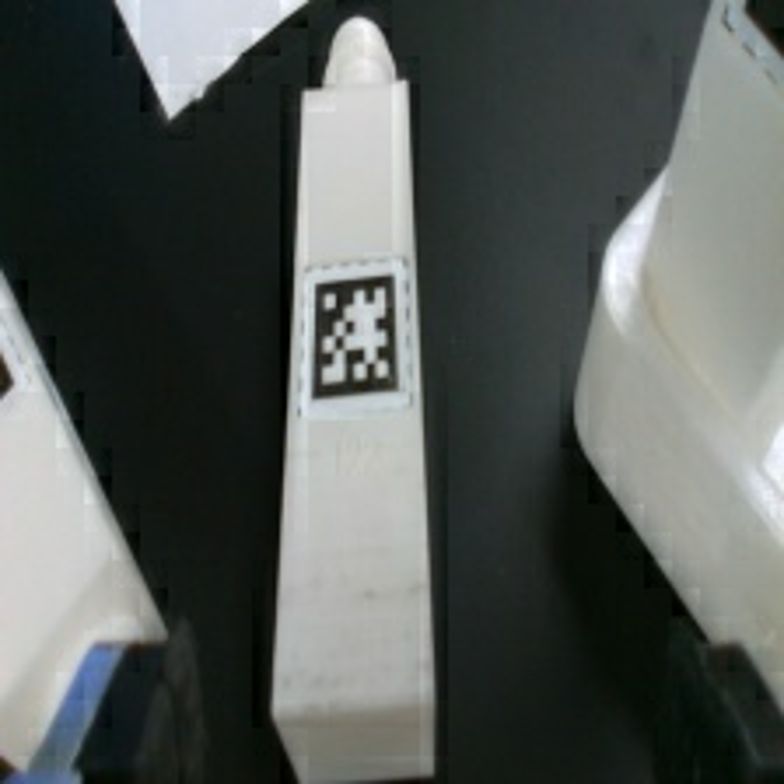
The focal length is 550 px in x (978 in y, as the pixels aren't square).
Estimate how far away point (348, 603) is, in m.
0.11
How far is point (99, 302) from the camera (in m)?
0.18
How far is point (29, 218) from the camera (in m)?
0.19
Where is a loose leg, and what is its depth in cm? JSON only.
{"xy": [355, 421], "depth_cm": 12.0}
